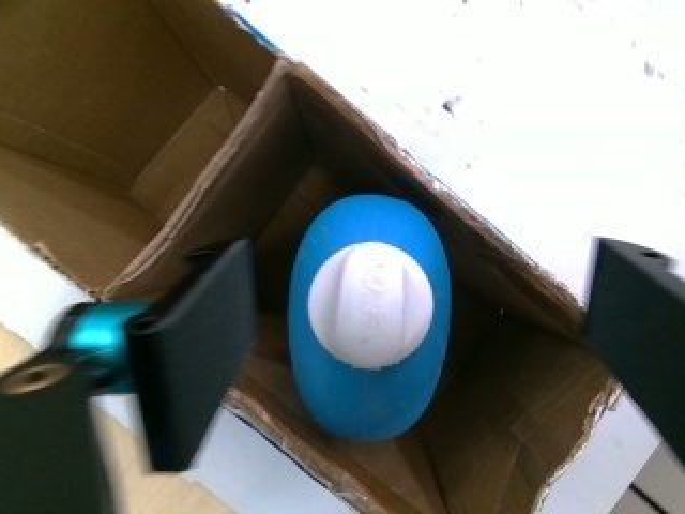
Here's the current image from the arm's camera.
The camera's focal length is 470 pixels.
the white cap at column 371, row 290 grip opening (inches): 1.2
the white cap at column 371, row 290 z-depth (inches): 4.5
